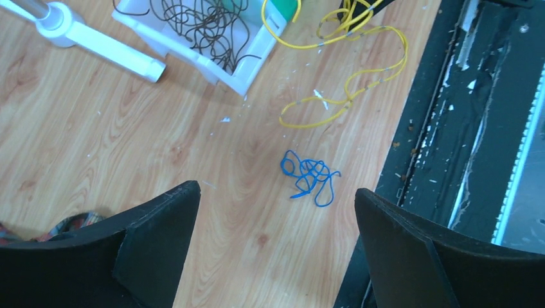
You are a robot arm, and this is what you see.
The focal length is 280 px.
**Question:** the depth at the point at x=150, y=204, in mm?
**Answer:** Maybe 110 mm.

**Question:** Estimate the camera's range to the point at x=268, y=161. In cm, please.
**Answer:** The depth is 38 cm.

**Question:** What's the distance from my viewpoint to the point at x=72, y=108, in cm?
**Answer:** The depth is 41 cm.

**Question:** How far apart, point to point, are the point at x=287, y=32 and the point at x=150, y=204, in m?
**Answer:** ~0.36 m

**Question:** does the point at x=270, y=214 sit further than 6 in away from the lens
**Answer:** yes

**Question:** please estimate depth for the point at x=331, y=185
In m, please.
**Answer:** The point at x=331, y=185 sits about 0.37 m away.

